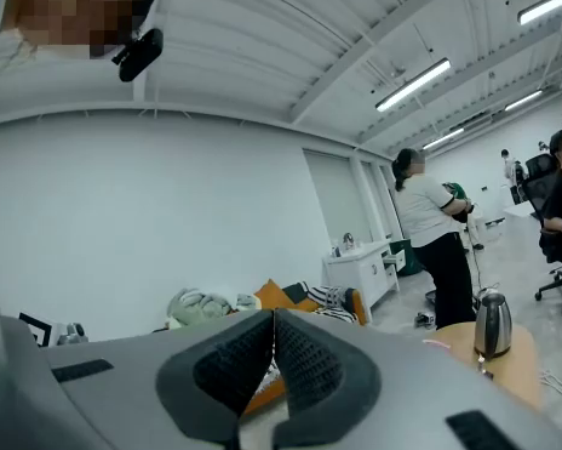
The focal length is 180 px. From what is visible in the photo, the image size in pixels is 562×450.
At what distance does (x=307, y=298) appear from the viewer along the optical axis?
1898 millimetres

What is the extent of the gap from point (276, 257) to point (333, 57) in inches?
93.88

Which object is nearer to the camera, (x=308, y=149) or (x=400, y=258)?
(x=400, y=258)

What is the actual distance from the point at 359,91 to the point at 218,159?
89.09 inches

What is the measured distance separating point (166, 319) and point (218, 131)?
2.025 m

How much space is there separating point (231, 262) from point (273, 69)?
6.956 ft

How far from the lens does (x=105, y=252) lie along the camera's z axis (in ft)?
3.650

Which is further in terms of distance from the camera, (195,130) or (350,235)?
(350,235)

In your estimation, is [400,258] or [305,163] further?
[305,163]

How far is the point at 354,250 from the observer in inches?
95.85

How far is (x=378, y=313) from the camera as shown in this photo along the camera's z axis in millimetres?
2047

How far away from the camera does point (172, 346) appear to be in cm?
6.8

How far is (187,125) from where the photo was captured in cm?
176.5

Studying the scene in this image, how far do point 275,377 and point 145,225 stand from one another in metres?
1.511

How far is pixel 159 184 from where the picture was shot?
147.9 centimetres

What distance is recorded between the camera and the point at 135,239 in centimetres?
127.1

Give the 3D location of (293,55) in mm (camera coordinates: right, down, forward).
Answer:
(153, -1793, 1515)

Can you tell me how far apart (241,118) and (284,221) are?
1.401 meters

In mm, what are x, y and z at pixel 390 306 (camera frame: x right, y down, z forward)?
(1449, 1074, 2132)

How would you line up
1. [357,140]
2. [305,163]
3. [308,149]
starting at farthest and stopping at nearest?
[357,140] > [308,149] > [305,163]

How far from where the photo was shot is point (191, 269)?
1.481 m

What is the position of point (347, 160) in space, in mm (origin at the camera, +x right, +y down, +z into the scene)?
(1490, -1432, 3872)

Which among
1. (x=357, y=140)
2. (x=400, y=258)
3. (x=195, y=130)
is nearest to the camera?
(x=195, y=130)
